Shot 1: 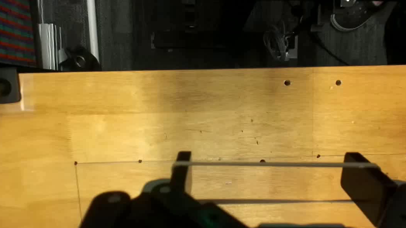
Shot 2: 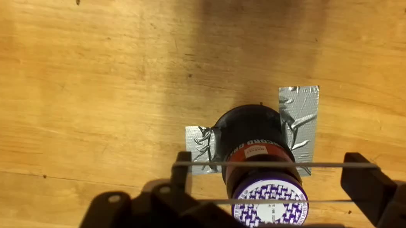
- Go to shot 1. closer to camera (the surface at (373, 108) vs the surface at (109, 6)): The surface at (373, 108)
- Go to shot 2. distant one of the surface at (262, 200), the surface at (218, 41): The surface at (218, 41)
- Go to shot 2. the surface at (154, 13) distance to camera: 32cm
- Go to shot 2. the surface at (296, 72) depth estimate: 33cm
